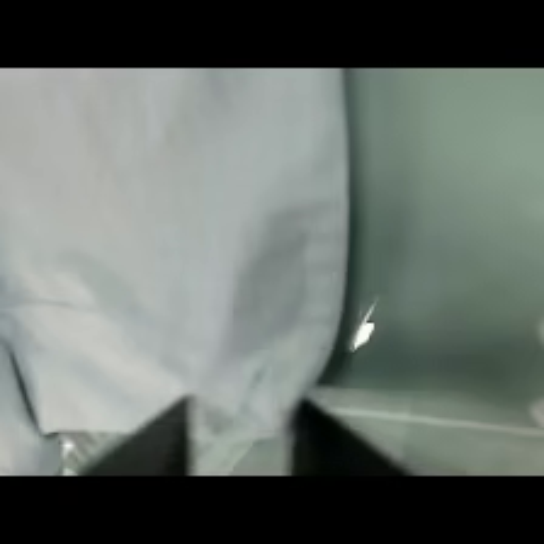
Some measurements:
Q: distance the surface at x=452, y=185 and the surface at x=496, y=455
Report lengths in mm. Number only.
A: 71
Q: need distance the surface at x=409, y=115 to the surface at x=489, y=270
Report lengths in mm. Number only.
A: 36
Q: What's the length of the vector from the surface at x=399, y=83 to the surface at x=370, y=268 (mm)? Number only.
A: 42
Q: Check: the surface at x=399, y=83 nearer than 42 mm to camera?
A: Nope
Q: What's the depth of the surface at x=431, y=278 in this frame (mm)? Number only.
A: 123
Q: how much farther is the surface at x=496, y=455 compared to the surface at x=452, y=185
Report lengths in mm. Number only.
A: 29
Q: Is the camera more than 200 mm away from the surface at x=370, y=268?
A: Nope
Q: Estimate depth: the surface at x=409, y=115. Report lengths in mm. Number only.
A: 106
